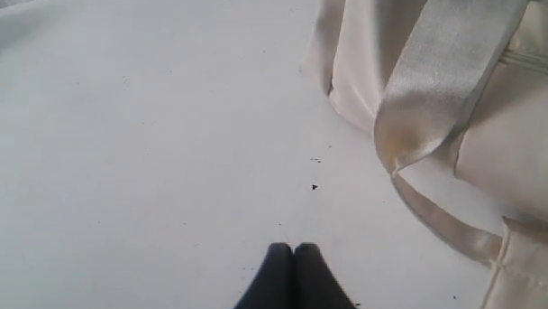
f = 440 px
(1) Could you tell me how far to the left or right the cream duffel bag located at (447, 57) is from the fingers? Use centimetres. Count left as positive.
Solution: -6.8
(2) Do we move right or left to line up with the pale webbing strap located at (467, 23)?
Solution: right
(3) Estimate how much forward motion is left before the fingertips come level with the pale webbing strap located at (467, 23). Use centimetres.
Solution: 9.2
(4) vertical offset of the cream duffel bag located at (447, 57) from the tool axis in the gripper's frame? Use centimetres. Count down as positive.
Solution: -4.4
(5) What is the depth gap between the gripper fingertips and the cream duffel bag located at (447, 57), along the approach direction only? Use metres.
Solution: 0.096
